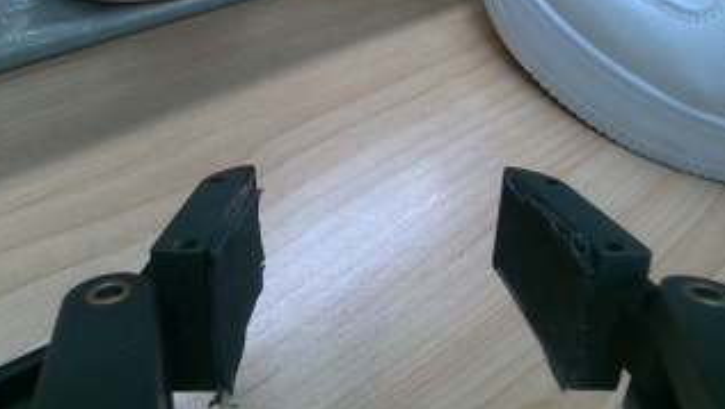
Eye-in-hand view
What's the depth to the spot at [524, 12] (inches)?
Estimated at 8.8 inches.
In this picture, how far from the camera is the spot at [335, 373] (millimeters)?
Depth: 148 millimeters.
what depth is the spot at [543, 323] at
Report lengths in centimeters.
Its depth is about 9.4 centimeters.
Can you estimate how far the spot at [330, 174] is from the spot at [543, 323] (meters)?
The distance is about 0.107 meters.
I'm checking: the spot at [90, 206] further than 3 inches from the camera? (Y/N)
Y
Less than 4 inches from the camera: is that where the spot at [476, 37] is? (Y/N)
N
